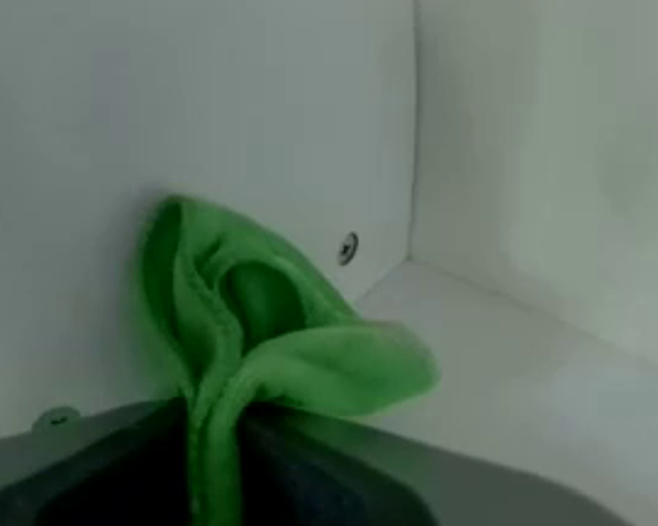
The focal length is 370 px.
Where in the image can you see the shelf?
[622,415]

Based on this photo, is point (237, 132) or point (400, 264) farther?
point (400, 264)

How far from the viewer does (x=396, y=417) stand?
0.454 feet

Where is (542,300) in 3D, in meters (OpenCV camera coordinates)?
(0.104, 0.019, 0.180)

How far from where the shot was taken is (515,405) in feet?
0.469

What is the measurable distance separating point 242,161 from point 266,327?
0.052 meters

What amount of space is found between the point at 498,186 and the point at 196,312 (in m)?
0.144

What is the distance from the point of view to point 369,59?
0.134 metres

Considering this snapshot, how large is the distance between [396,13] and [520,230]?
0.359ft

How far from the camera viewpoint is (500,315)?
0.182 metres

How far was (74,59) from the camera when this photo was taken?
0.179ft

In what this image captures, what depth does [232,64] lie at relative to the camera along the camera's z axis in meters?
0.087

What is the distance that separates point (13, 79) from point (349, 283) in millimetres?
155

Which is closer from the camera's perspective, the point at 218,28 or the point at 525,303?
the point at 218,28

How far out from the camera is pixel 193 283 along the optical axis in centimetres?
10.1

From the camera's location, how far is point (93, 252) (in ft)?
0.247

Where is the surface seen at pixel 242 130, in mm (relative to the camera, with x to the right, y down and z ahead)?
(-23, -38, 99)
